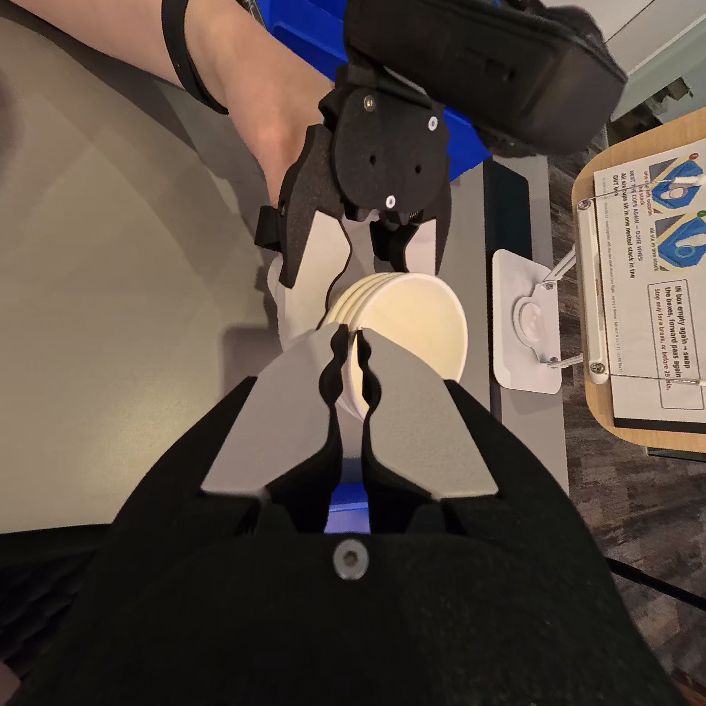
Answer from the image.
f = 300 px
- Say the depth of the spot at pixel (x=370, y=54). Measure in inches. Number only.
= 4.8
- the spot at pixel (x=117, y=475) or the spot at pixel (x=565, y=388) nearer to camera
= spot at pixel (x=117, y=475)
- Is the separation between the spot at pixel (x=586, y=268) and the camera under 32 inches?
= Yes
